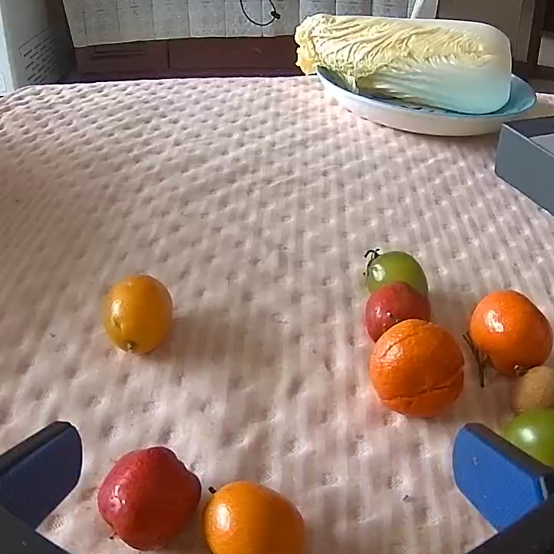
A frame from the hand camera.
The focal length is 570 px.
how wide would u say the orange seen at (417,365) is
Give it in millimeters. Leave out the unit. 38
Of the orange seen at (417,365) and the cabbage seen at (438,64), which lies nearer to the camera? orange
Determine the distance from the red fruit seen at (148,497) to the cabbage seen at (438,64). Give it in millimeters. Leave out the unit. 415
